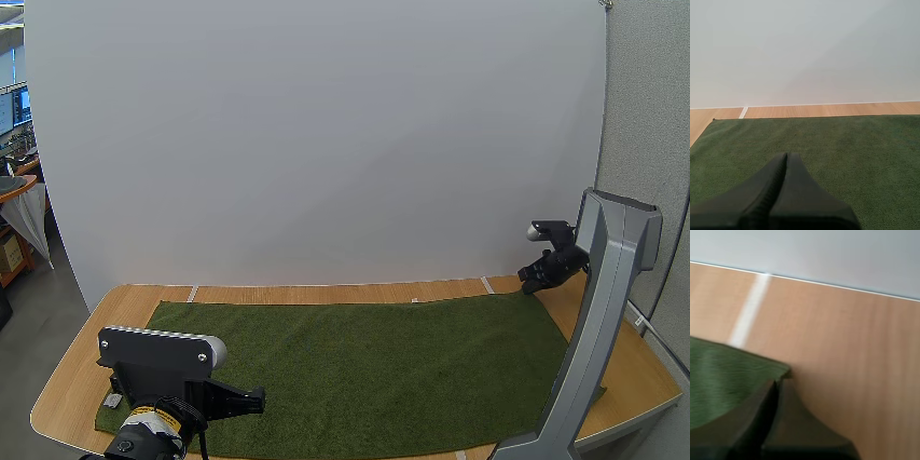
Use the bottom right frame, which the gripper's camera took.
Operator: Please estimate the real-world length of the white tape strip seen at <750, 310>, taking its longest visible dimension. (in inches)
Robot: Around 2.6 in long.
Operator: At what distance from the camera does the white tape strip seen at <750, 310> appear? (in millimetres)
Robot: The white tape strip seen at <750, 310> sits about 170 mm away.
